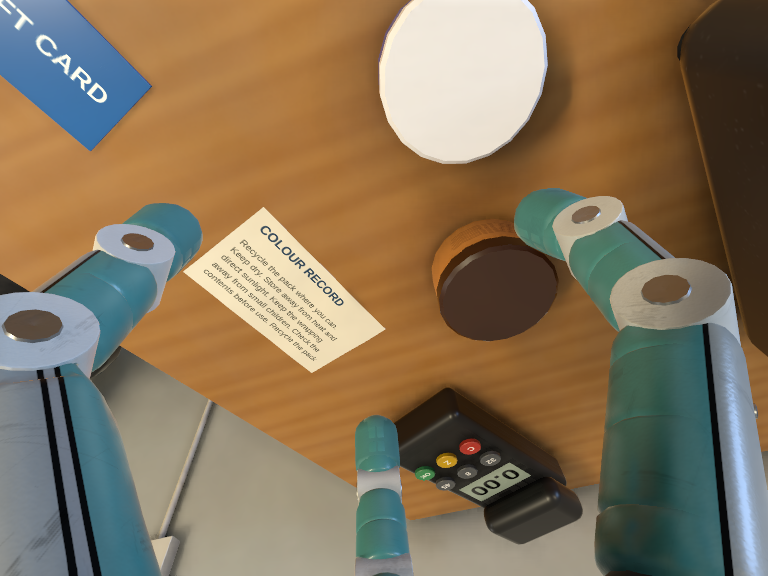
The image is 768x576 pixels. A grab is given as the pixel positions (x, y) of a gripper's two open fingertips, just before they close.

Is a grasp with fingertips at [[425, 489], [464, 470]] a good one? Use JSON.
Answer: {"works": false, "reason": "blocked"}

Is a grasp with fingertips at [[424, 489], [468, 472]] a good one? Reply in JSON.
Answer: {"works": false, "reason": "blocked"}

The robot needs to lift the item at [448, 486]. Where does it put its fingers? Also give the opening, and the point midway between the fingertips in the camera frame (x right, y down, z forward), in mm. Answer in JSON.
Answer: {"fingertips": [[421, 483], [468, 479]], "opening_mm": 44, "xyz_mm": [56, 179, 365]}

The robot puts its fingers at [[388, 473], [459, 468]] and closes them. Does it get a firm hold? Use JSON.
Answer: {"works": false, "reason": "blocked"}

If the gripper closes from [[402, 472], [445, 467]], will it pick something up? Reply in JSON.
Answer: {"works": true}

